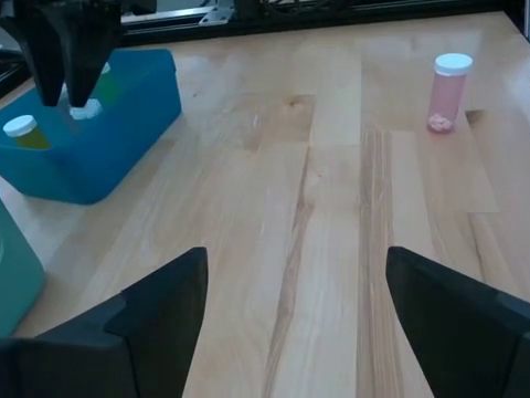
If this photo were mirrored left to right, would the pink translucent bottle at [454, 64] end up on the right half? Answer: No.
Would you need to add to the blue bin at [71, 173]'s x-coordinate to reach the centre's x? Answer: Yes.
